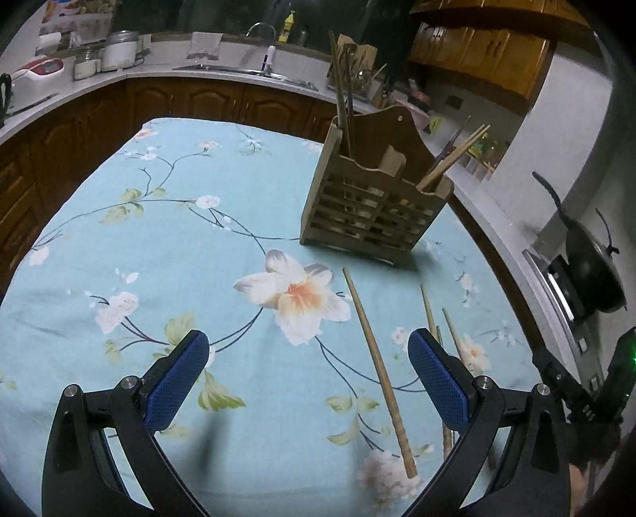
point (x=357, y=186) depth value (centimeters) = 23.6
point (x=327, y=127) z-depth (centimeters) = 115.6
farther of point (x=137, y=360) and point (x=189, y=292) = point (x=189, y=292)
